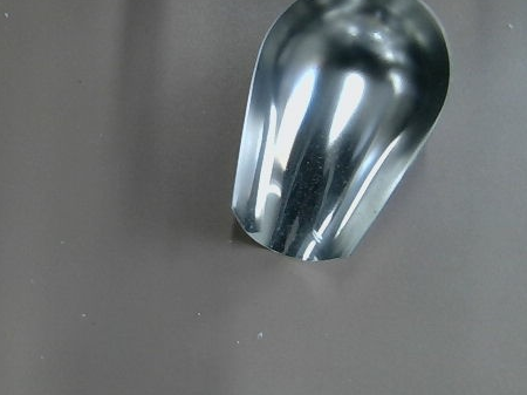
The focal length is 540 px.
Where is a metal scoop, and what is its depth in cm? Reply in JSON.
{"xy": [350, 73], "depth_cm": 29.1}
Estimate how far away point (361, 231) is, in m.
0.30
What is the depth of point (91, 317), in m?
0.31
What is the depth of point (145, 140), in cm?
32.1
